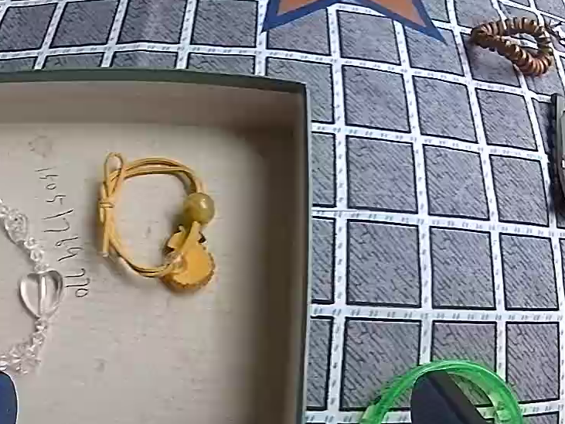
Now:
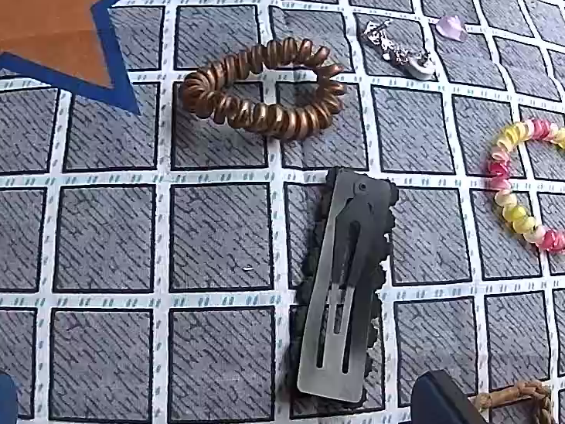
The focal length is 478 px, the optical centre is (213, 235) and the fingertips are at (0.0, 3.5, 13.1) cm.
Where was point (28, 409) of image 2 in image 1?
[414, 207]
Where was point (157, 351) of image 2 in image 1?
[486, 177]
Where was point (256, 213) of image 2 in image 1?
[522, 110]
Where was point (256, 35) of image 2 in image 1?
[497, 16]
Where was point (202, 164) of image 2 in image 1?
[487, 79]
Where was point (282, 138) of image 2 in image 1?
[526, 73]
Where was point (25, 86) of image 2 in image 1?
[368, 12]
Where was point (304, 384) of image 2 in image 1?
out of view
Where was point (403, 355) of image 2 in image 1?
out of view
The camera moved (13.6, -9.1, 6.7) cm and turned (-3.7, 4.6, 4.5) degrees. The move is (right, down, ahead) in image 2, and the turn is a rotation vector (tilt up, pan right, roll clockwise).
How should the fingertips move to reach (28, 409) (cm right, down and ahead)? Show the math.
In image 1: (414, 207)
Lens distortion: too large to triangulate
Depth ≈ 14.4 cm
Right of the camera ≈ -6.2 cm
Down from the camera ≈ 5.8 cm
Offset = (right, down, depth) - fingertips = (-6.2, 5.8, 14.4) - (0.0, 3.5, 13.1) = (-6.2, 2.3, 1.3) cm
If I closed now, would that point be between the fingertips? no
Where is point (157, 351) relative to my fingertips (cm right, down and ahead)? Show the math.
In image 1: (486, 177)
Lens distortion: too large to triangulate
Depth ≈ 15.3 cm
Right of the camera = (x - centre x) × depth / focal length = (157 - 213) × 15.3 / 478 = -1.8 cm
Down from the camera = (y - centre y) × depth / focal length = (351 - 235) × 15.3 / 478 = 3.7 cm
Offset = (right, down, depth) - fingertips = (-1.8, 3.7, 15.3) - (0.0, 3.5, 13.1) = (-1.8, 0.2, 2.2) cm
If I closed now, would that point be between the fingertips? no
